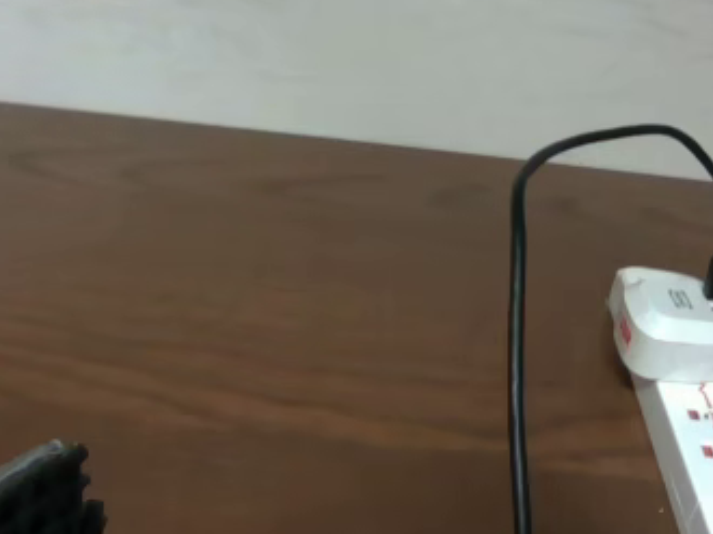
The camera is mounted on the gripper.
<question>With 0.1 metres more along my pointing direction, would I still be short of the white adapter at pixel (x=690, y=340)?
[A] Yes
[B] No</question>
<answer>[A] Yes</answer>
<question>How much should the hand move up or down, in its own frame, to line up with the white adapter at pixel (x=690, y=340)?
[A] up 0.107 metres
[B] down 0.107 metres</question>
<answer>[B] down 0.107 metres</answer>
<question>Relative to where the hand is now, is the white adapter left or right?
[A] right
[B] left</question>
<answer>[A] right</answer>
